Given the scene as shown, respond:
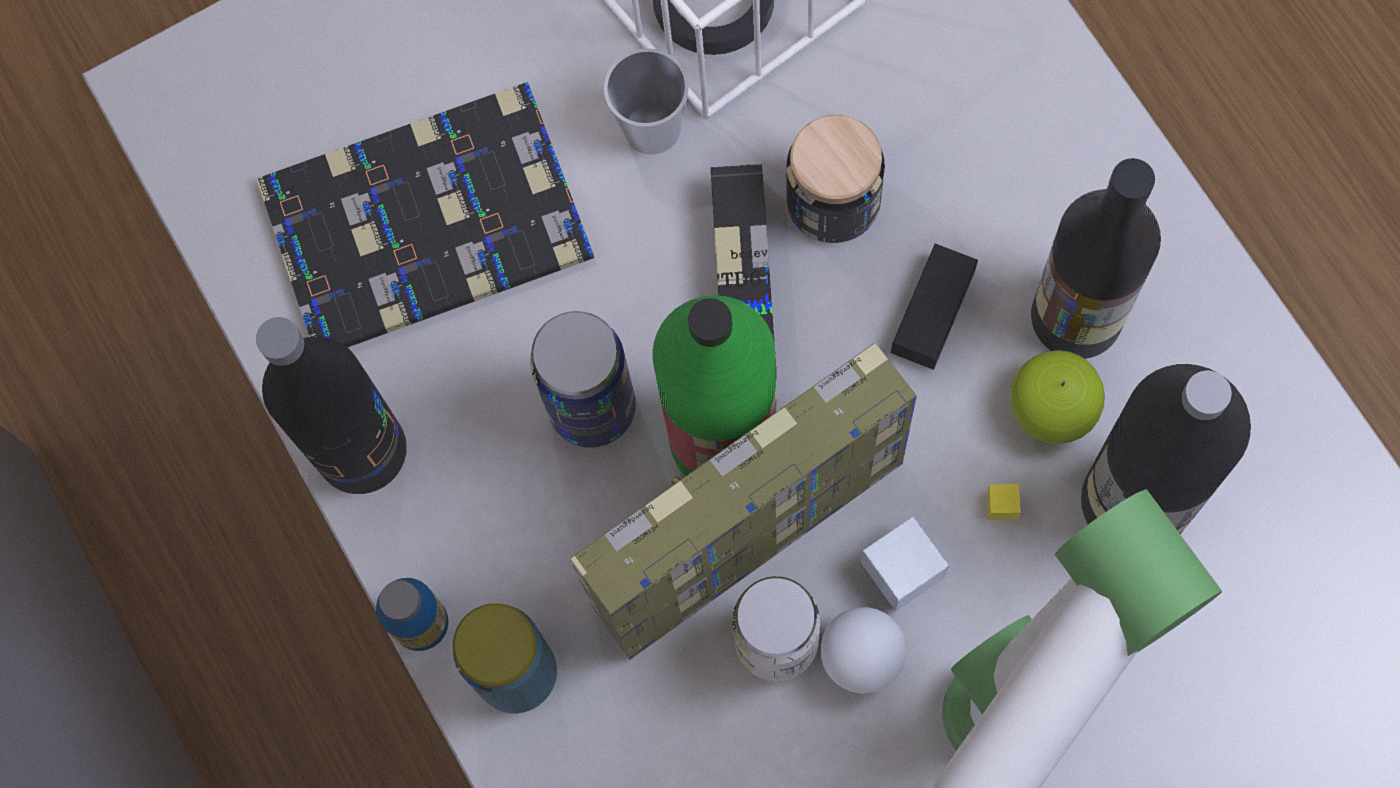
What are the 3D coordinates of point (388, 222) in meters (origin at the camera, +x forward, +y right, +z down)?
(1.805, -0.263, -0.145)

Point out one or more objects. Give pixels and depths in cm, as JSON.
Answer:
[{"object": "block", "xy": [904, 563], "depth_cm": 166.9}, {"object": "book", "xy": [424, 218], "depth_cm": 180.5}]

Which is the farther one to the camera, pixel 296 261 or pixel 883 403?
pixel 296 261

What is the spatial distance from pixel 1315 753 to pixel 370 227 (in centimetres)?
87.6

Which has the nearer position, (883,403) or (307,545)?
(883,403)

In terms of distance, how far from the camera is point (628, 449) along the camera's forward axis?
1.754 m

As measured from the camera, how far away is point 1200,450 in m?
1.465

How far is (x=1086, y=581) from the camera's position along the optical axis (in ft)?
4.210

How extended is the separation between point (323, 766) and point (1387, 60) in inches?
59.44

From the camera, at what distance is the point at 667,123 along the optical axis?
5.746 ft

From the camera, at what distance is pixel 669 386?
1.518m

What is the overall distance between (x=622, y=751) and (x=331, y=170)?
21.72 inches

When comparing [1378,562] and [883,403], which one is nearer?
[883,403]

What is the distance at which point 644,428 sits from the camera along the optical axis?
1.758 m

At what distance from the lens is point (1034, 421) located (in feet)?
5.555

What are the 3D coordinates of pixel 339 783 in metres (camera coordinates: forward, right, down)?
(2.393, -0.403, 0.435)

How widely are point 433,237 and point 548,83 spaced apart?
172 mm

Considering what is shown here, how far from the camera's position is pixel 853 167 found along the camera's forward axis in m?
1.709
